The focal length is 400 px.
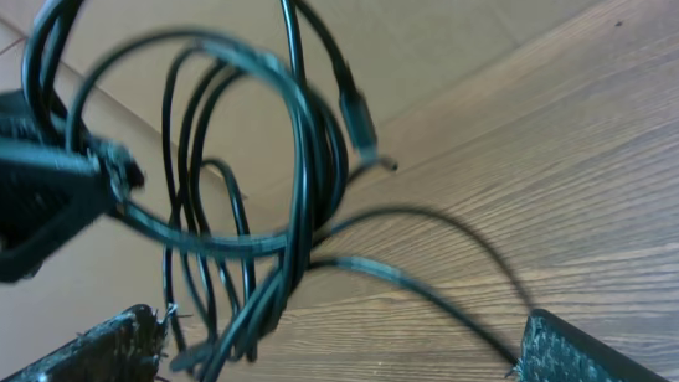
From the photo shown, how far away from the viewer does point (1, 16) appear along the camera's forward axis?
0.91m

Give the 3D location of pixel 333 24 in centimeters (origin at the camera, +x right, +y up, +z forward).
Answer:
(-1.0, 27.8, 66.3)

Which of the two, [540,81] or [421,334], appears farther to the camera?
[540,81]

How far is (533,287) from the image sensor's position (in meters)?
0.36

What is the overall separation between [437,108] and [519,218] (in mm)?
300

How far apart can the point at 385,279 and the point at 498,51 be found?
1.290 feet

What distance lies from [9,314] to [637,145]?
1.05m

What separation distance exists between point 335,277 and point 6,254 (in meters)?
0.47

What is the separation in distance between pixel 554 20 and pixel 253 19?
0.48 m

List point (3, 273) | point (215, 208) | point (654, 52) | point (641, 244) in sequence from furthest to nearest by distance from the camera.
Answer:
point (215, 208) > point (654, 52) > point (641, 244) > point (3, 273)

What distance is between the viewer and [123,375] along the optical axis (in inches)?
3.05

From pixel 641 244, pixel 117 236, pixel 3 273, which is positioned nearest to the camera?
pixel 3 273

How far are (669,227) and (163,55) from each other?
2.851 ft

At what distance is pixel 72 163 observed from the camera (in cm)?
13.1

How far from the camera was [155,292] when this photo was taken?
0.99 m

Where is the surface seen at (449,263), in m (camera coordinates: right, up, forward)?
(0.125, -0.082, 0.453)

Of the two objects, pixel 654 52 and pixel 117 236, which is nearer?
pixel 654 52

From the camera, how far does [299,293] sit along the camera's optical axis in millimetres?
651

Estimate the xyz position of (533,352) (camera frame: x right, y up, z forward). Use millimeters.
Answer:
(43, -36, 89)

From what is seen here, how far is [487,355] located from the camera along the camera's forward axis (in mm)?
358

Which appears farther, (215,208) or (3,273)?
(215,208)

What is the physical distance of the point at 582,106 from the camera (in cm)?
44.0

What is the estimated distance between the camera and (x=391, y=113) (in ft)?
2.53
